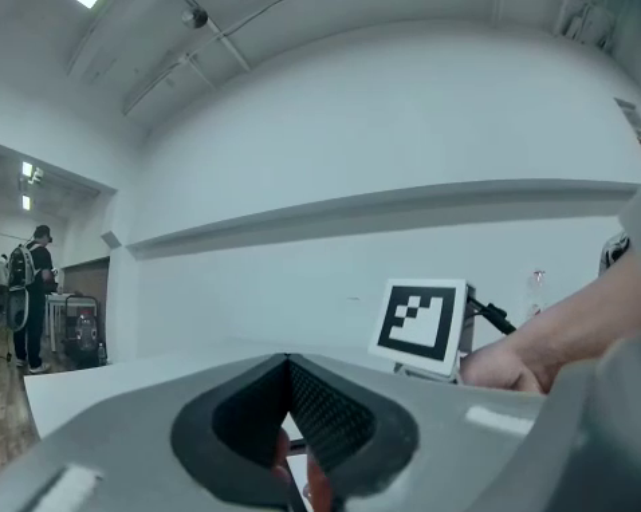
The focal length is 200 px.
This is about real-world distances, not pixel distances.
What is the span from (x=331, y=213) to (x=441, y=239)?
55.7 cm

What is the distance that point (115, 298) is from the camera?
1.389 metres

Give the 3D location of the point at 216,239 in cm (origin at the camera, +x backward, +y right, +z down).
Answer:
(-129.2, -72.5, -11.8)

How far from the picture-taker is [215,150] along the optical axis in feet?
4.102

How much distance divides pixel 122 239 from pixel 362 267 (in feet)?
7.451

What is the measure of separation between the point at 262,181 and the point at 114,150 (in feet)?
6.642

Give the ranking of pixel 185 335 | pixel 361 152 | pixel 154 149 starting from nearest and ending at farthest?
pixel 361 152, pixel 185 335, pixel 154 149

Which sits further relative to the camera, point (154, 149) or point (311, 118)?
point (154, 149)

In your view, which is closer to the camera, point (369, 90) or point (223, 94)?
point (369, 90)

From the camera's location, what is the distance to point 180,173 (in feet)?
4.397

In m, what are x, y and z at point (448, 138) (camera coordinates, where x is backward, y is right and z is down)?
(-0.833, 0.630, -0.547)

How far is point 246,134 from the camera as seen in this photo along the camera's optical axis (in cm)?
118.5

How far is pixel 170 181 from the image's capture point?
4.484ft

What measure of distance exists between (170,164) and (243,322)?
155.2 cm

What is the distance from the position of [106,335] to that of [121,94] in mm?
2814

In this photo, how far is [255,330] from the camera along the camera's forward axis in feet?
3.623

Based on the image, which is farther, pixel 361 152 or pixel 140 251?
pixel 140 251

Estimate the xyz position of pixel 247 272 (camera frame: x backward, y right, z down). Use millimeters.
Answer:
(-1179, -444, 105)

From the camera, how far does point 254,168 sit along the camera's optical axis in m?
1.112

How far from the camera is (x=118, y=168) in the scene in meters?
1.427

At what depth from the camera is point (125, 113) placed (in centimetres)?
135.2

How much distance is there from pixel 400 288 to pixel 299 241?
96.6 cm

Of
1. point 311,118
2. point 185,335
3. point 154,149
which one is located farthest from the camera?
point 154,149
